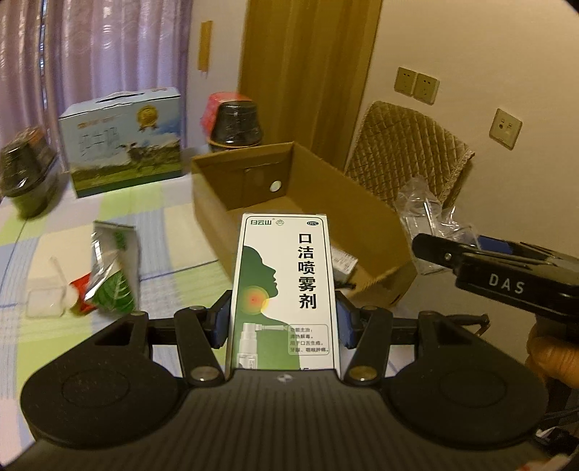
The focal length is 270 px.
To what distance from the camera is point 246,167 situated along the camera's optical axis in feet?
1.61

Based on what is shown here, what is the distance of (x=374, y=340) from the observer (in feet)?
0.25

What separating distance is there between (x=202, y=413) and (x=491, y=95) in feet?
2.83

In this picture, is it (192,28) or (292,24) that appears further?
(192,28)

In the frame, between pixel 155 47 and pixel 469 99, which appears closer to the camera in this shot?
pixel 469 99

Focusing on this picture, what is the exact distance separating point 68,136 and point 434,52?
3.331ft

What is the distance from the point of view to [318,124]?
929 mm

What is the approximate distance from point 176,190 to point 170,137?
120 millimetres

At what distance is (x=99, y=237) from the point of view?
0.37 meters

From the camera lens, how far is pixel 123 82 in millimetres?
1071

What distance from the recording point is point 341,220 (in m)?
0.47

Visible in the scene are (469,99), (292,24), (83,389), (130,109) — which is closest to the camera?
(83,389)

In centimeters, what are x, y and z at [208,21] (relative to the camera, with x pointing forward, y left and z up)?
(78.9, 29.8, 80.9)

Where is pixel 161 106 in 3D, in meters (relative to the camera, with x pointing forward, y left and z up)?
(0.480, 0.257, 0.257)

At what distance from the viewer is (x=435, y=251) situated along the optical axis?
0.17 meters

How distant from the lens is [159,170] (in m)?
0.57

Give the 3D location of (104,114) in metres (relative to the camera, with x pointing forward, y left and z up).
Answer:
(0.421, 0.368, 0.235)

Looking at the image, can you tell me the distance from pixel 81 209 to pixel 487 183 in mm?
1046

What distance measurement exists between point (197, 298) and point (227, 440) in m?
0.35

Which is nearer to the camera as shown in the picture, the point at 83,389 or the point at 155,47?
the point at 83,389

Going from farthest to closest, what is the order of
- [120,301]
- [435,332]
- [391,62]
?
1. [391,62]
2. [120,301]
3. [435,332]

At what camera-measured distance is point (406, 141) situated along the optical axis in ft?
2.53

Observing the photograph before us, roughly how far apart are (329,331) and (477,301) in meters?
0.87
